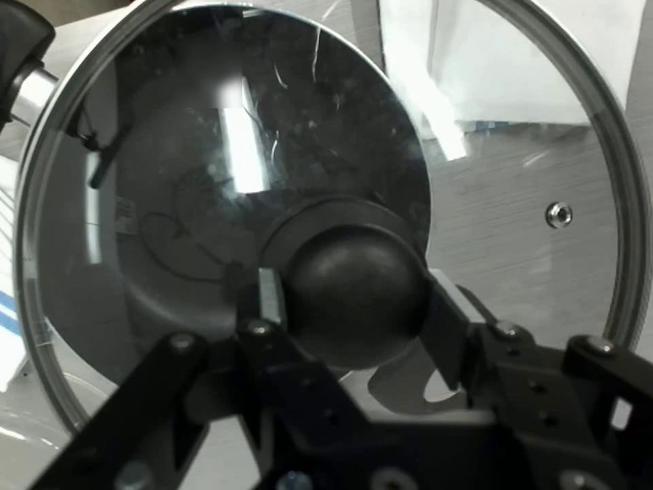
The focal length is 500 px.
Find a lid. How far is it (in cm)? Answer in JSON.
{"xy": [247, 124], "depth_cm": 18.6}
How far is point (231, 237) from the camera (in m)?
0.190
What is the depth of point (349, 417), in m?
0.089
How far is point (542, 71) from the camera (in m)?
0.358
